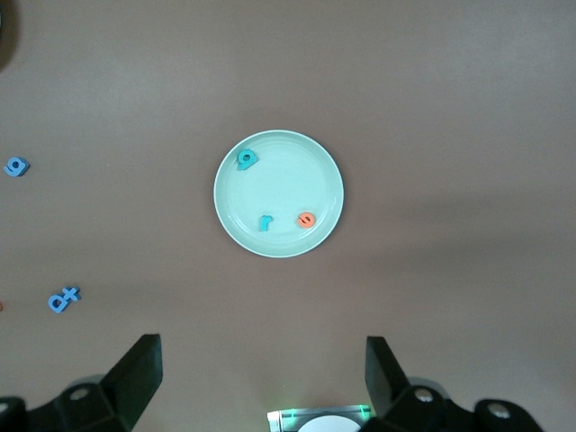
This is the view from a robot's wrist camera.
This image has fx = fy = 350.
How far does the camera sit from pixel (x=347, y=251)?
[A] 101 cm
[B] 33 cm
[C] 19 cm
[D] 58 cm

D

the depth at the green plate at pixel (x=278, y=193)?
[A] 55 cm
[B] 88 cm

A

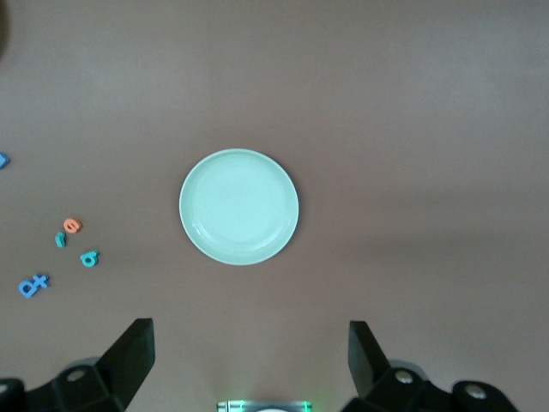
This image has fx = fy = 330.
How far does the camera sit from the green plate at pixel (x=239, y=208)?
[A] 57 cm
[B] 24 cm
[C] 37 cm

A

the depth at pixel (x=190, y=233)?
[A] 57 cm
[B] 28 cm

A

